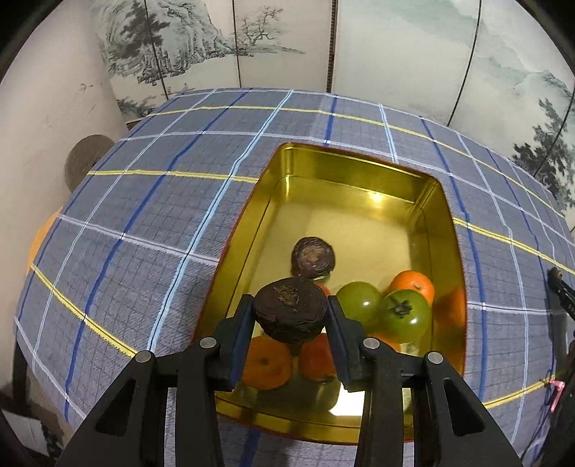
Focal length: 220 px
Comparing how far the dark brown round fruit seen at <291, 311> and the gold tin seen at <352, 162> are from the camera, the nearer is the dark brown round fruit.
Along the camera's viewing axis, point <262, 428> is 8.5 cm out.
Of point <271, 406> and point <137, 206>, the shallower in depth is point <271, 406>.
Looking at point <344, 198> and point <329, 79>, what sits nearer the lens is point <344, 198>.
The camera sees point <311, 154> at a depth of 21.4 cm.
In camera coordinates, point <270, 269> has a depth of 18.8 cm.
The direct distance between the dark brown round fruit seen at <291, 311> and the gold tin seen at <352, 162> works out to 17.4 cm.
